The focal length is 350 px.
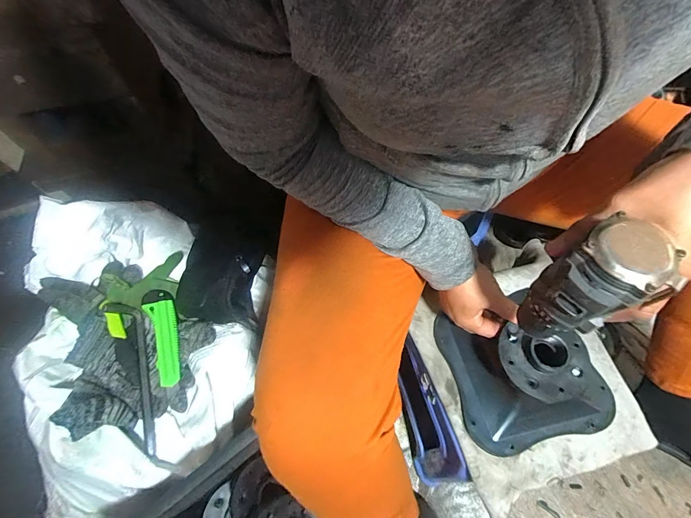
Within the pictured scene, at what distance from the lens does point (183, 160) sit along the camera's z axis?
556 millimetres

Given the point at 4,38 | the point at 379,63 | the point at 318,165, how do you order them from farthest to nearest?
the point at 4,38 > the point at 318,165 > the point at 379,63

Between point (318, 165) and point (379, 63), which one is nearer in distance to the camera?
point (379, 63)

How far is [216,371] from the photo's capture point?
511 millimetres

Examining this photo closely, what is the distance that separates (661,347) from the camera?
0.54 meters

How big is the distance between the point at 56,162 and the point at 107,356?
278 millimetres

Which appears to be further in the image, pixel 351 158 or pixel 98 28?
pixel 98 28

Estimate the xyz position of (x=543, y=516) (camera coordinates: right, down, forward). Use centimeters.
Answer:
(33.8, 44.0, 59.6)

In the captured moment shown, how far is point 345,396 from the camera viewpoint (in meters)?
0.30

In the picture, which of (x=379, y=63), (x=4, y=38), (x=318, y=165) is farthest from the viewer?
(x=4, y=38)

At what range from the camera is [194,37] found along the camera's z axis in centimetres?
17.0

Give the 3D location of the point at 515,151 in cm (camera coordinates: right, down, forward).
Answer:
(11.1, -7.0, 22.8)

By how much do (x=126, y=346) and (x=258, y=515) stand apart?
0.985ft

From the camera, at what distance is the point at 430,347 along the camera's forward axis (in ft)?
1.52

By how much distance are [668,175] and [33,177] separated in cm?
71.7

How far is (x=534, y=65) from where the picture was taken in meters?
0.15

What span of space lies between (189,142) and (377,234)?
0.37 m

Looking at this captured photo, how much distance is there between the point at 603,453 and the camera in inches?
16.43

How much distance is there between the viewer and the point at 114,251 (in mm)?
528

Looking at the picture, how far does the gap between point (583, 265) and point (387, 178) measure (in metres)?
0.18

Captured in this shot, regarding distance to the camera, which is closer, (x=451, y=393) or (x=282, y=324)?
(x=282, y=324)

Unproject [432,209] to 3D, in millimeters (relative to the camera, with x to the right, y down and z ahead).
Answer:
(88, -50, 352)

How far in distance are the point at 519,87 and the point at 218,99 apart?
7.00 inches
